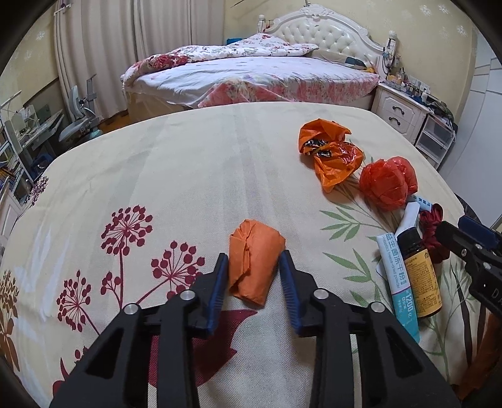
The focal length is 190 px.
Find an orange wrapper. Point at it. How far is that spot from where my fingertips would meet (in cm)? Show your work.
Where the fingertips would meet: at (253, 261), depth ≈ 13.1 cm
Orange wrapper: at (257, 245), depth ≈ 12.0 cm
Forward = object depth - fingertip depth = 12.0 - 13.1 = -1.1 cm
Right of the fingertips ≈ 0.2 cm
Down from the fingertips ≈ -1.3 cm
Straight-line distance = √(forward² + right² + down²) = √((-1.1)² + 0.2² + (-1.3)²) = 1.7 cm
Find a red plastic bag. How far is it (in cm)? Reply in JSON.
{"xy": [387, 182], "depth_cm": 13.4}
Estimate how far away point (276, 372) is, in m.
0.08
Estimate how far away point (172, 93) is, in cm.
59.4
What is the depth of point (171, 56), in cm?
80.7
